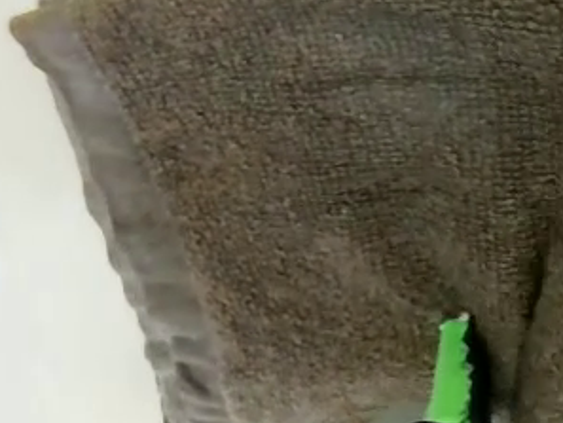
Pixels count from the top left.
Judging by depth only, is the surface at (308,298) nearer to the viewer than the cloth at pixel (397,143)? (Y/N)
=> N
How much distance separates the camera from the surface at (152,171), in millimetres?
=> 151mm
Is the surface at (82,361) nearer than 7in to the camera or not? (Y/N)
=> N
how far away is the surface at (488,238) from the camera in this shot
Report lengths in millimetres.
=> 130mm
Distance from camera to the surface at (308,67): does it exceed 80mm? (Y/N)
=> Y
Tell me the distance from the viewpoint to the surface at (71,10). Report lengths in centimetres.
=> 13.8cm
